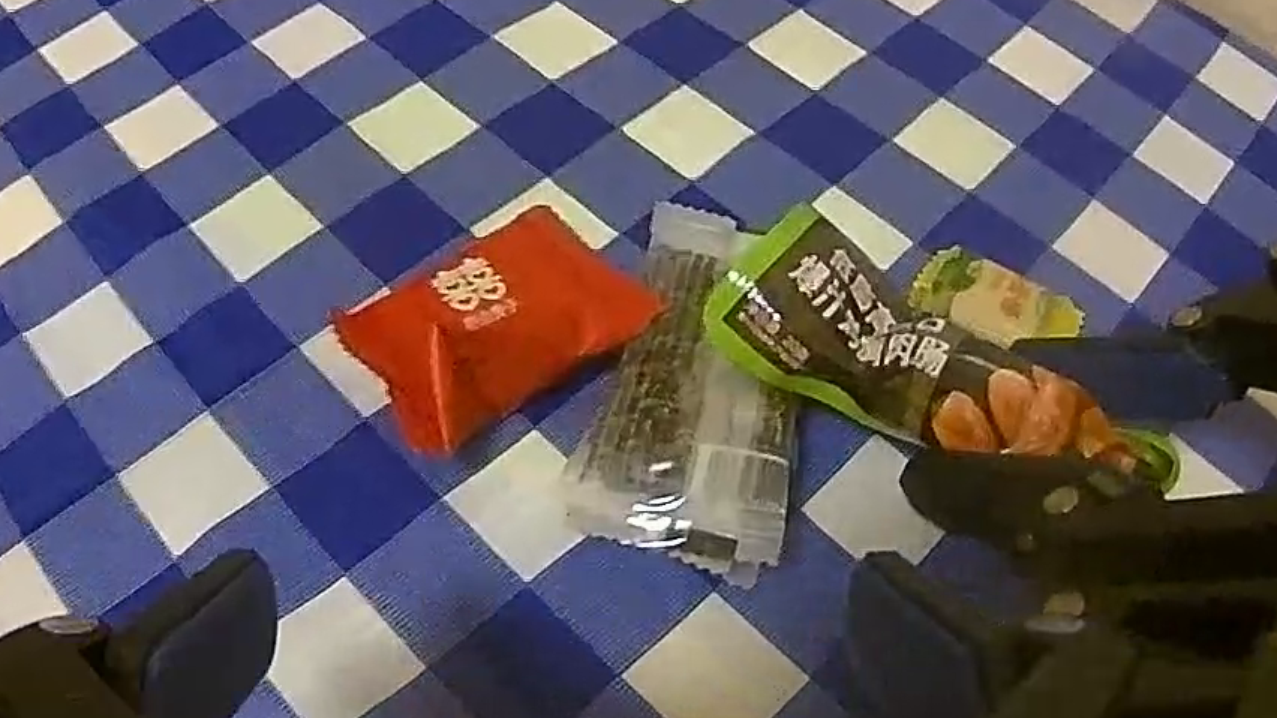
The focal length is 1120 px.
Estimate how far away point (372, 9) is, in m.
0.350
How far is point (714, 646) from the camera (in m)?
0.221
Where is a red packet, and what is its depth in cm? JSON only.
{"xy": [489, 326], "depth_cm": 24.1}
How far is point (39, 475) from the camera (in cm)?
24.6
